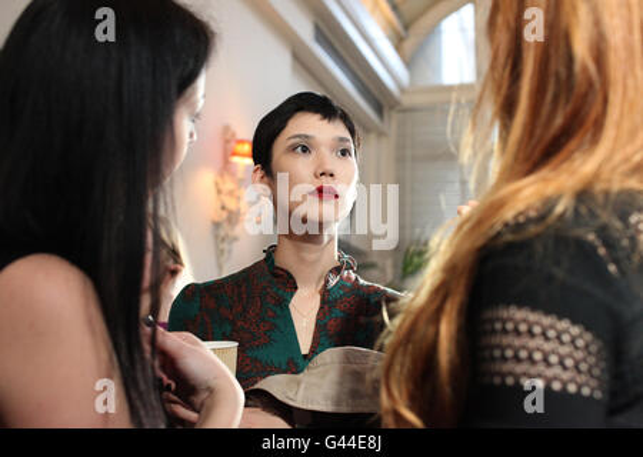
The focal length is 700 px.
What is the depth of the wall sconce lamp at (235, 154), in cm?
327.9
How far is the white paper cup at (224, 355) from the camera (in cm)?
93.7
